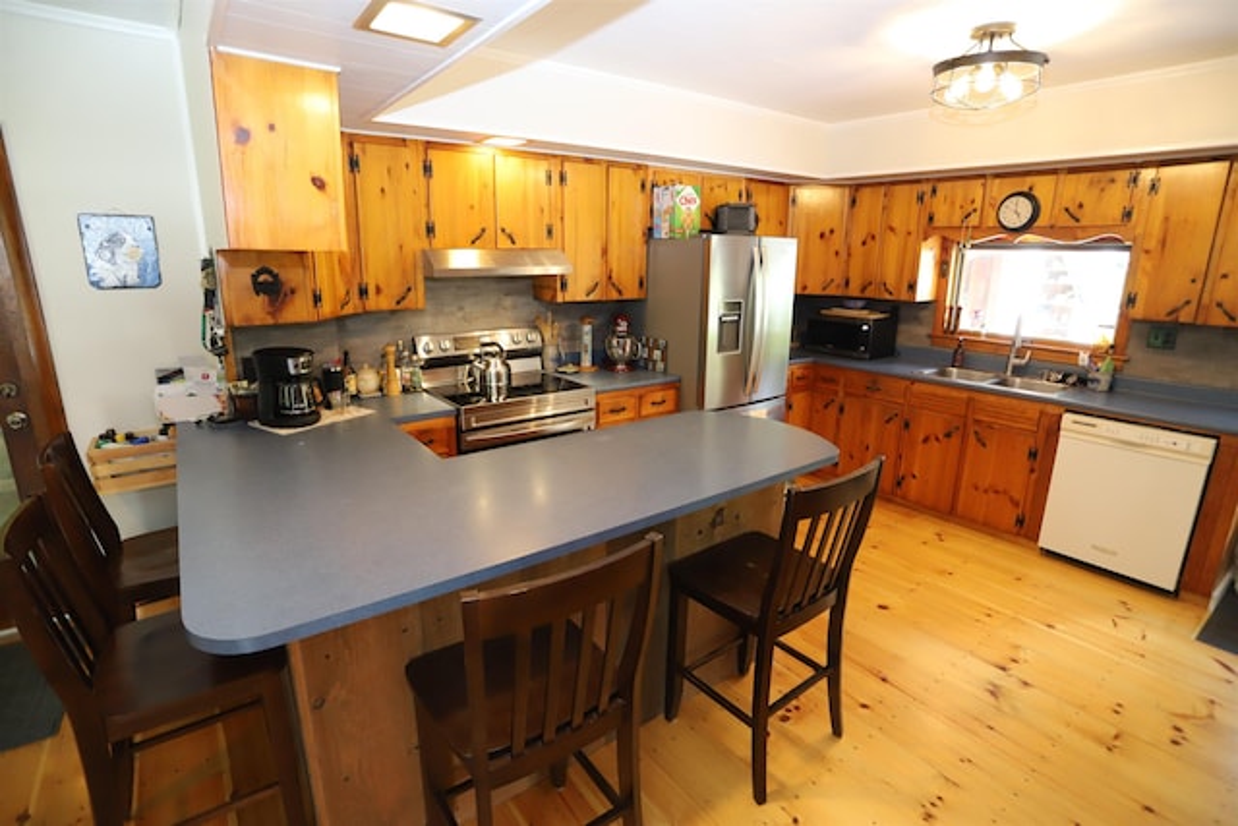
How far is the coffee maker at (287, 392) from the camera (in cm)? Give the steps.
Opposite edges: (287, 346), (287, 428)
Actual span ≈ 33.7 cm
Apparent span = 428 - 346 = 82 px
Focal length ≈ 610 px
Distance from the camera = focal length · actual span / apparent span = 610 · 33.7 / 82 = 250.7 cm
